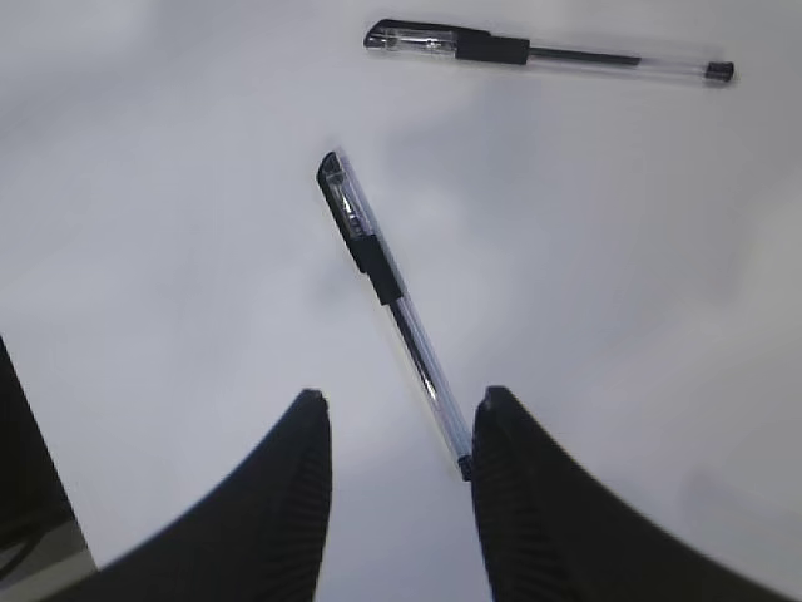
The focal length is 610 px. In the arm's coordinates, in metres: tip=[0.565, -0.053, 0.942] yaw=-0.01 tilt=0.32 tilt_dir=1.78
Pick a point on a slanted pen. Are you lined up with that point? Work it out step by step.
Slanted pen: at (391, 295)
Where the gripper would land: (415, 298)
Error right in the image ≈ -0.010 m
Error up in the image ≈ 0.002 m
Image right, in the arm's axes = (cos(yaw), sin(yaw)) = (cos(-0.01), sin(-0.01)) = (1.000, -0.010)
Image up, in the arm's axes = (-sin(yaw), cos(yaw)) = (0.010, 1.000)
Move = error right × image right + error up × image up = -0.010 × (1.000, -0.010) + 0.002 × (0.010, 1.000) = (-0.010, 0.002) m
New position = tip + move = (0.565, -0.053) + (-0.010, 0.002) = (0.555, -0.051) m
Length of the move = √((-0.010)² + 0.002²) = 0.010 m
Lined up (within 0.02 m)? 0.010 < 0.02, so yes
